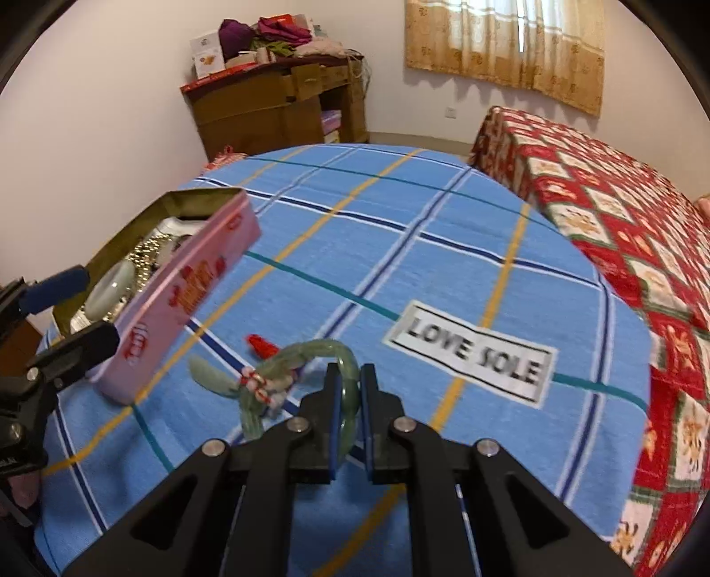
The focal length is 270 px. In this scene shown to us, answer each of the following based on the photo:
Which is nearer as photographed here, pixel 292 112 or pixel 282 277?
pixel 282 277

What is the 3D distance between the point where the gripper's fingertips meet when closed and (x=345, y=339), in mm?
32

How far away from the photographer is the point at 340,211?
24.0 cm

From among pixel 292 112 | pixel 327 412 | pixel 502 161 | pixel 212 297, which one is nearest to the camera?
pixel 327 412

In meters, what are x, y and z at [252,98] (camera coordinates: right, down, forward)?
(-0.413, -0.894, 0.888)

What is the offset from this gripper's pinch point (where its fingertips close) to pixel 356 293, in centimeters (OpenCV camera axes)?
(0.5, -4.3, 5.0)

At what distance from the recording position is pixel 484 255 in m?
0.179

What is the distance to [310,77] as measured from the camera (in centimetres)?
89.6

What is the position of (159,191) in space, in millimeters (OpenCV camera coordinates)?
(-900, -536, 996)

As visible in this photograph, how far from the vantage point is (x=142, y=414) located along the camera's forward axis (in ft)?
0.427

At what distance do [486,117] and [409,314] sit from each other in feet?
4.330

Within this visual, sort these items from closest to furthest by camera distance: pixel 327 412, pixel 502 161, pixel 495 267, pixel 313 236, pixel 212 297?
pixel 327 412 → pixel 495 267 → pixel 212 297 → pixel 313 236 → pixel 502 161

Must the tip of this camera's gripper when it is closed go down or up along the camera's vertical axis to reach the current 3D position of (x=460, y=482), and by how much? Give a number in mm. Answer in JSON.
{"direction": "down", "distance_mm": 18}

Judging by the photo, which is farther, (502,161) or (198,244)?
(502,161)

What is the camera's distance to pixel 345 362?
115 mm

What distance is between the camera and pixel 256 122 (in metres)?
0.984

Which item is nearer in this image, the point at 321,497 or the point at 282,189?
the point at 321,497

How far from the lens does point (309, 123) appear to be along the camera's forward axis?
1.096m

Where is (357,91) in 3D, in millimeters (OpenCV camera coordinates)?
(76, -1493, 1494)

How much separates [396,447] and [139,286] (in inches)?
10.25

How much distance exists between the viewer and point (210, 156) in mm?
1194

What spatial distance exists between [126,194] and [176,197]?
3.358 feet

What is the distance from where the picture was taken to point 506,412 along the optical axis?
0.360ft

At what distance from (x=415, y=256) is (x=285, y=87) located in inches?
43.59

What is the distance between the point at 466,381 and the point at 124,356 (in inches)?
8.01

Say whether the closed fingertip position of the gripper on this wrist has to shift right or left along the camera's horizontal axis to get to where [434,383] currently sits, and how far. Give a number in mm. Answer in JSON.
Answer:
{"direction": "right", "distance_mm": 44}

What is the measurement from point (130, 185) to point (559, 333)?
1399mm
